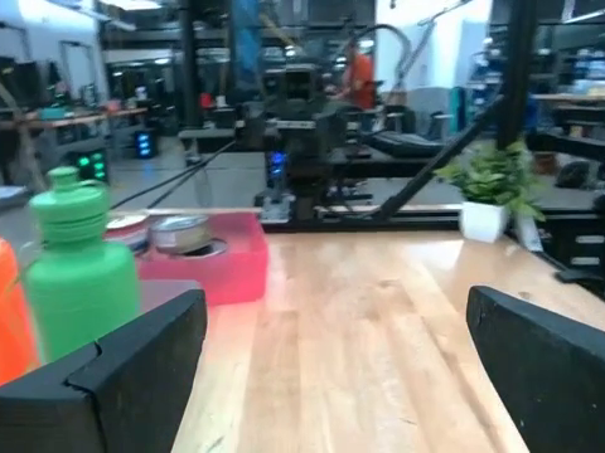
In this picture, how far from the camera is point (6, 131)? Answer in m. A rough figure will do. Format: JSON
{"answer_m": 3.89}
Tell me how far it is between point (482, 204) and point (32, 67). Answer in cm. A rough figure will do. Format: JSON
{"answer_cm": 498}
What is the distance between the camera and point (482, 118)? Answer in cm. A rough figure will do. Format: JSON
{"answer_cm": 70}
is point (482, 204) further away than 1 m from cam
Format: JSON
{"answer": false}
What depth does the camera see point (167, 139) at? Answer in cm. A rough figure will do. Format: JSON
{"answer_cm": 513}
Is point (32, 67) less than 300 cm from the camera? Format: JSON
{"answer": false}
